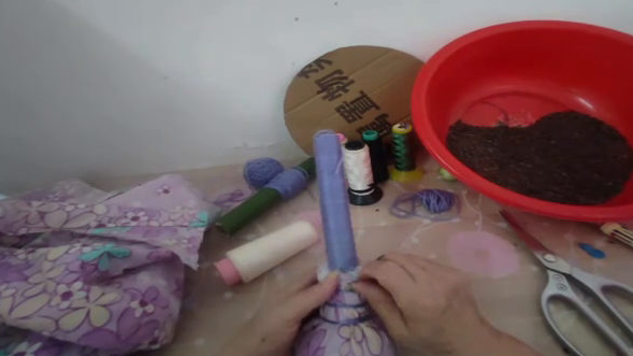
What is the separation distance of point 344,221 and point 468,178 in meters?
0.19

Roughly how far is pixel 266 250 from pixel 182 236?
10.9 cm

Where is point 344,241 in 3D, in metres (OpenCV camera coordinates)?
(0.027, 0.074, 0.320)

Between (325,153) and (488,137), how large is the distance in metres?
0.35

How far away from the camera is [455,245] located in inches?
17.00

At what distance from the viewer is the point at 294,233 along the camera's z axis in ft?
1.45

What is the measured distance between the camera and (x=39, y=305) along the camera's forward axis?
316 mm

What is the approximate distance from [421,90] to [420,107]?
0.04 meters

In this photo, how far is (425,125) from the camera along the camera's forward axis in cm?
43.0

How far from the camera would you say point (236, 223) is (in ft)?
1.65

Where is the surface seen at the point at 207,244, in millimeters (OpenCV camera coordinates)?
(-150, 120, 514)

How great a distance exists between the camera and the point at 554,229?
42.4 centimetres

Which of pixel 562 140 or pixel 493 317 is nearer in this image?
pixel 493 317

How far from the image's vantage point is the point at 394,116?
563 mm

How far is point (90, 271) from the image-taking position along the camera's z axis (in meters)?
0.34

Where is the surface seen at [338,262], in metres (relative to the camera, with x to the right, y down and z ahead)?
(0.021, 0.095, 0.313)

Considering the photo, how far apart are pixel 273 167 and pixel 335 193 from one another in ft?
0.96

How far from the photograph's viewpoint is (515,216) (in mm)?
451

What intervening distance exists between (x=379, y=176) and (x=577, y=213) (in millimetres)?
282
